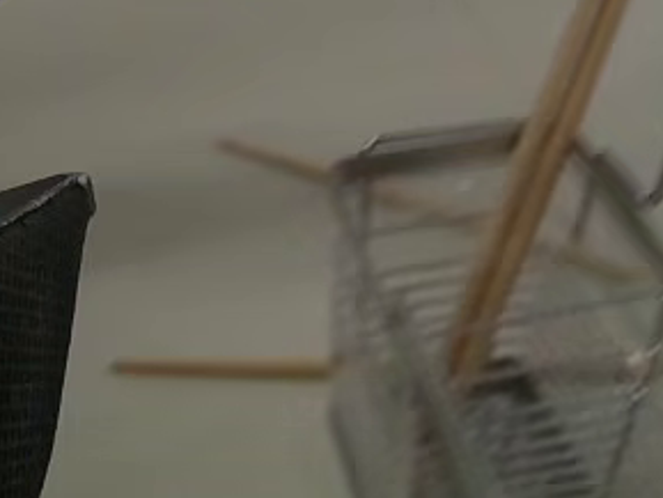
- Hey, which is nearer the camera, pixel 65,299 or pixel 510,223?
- It looks like pixel 65,299 is nearer.
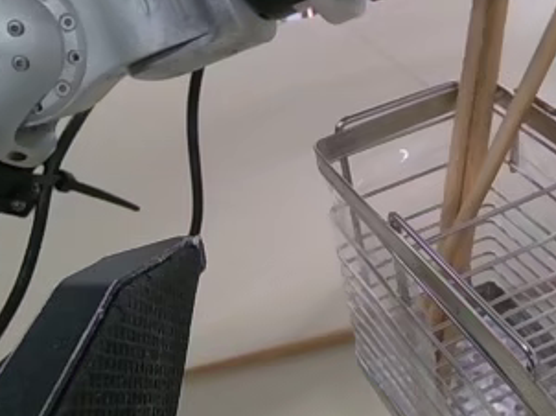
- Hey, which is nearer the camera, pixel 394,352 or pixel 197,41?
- It looks like pixel 197,41 is nearer.
